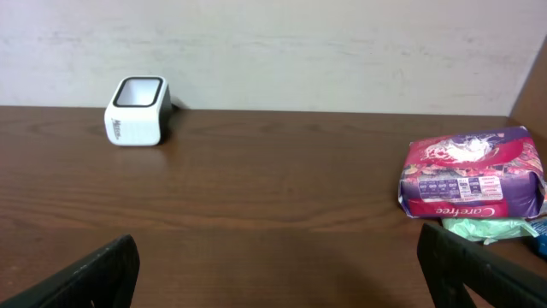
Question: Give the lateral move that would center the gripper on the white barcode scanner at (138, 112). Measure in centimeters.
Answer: left: 21.2 centimeters

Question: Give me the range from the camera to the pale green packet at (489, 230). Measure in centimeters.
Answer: approx. 29.6 centimeters

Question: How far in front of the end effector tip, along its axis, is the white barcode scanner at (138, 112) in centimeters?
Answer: approx. 35.0 centimeters

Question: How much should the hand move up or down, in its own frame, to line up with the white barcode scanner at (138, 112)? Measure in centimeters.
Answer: down: 5.2 centimeters

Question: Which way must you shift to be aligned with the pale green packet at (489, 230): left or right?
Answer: right

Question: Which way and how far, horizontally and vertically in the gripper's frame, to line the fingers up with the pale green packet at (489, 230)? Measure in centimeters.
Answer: right: 23.4 centimeters, then down: 12.8 centimeters

